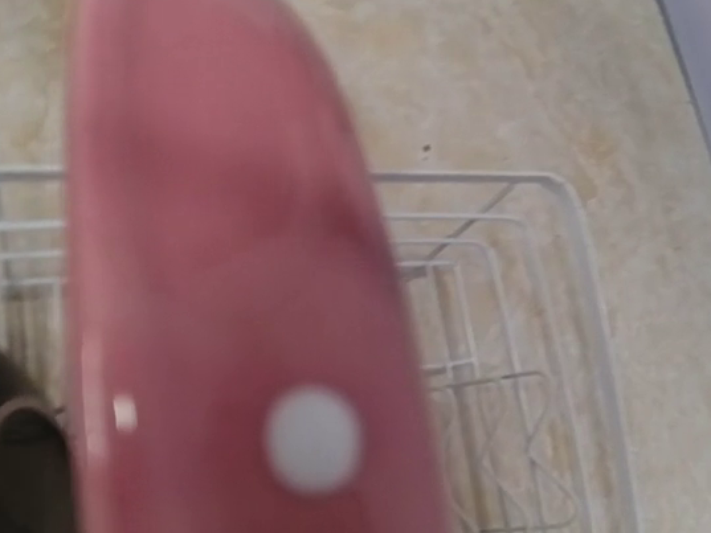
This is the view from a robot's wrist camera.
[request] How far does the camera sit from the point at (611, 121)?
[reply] I'd estimate 55.2 centimeters.
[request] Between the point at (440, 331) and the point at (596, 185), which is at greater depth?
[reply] The point at (596, 185), by depth.
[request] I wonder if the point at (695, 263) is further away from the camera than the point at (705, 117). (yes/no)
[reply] No.
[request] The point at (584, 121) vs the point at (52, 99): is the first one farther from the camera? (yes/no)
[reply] Yes.
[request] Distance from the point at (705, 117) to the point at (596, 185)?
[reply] Straight line: 23.5 centimeters.
